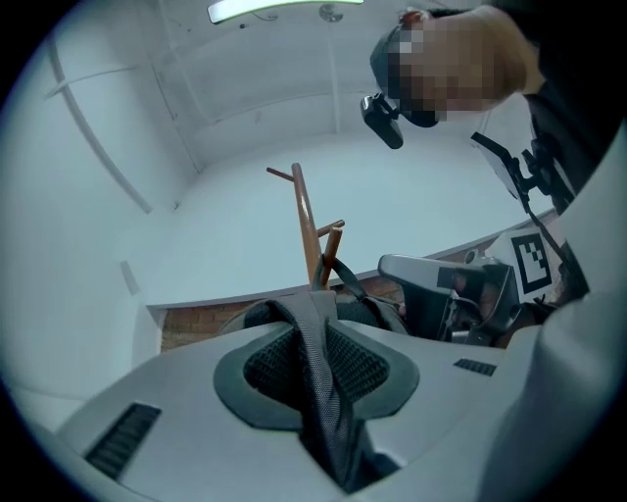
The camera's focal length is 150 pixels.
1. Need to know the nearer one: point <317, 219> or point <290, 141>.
Point <317, 219> is nearer.
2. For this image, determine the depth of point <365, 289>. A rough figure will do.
67 centimetres or so.
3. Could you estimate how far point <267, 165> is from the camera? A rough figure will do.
About 118 centimetres.
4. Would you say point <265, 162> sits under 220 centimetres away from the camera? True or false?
True
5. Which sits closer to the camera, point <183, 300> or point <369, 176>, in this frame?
Point <183, 300> is closest.
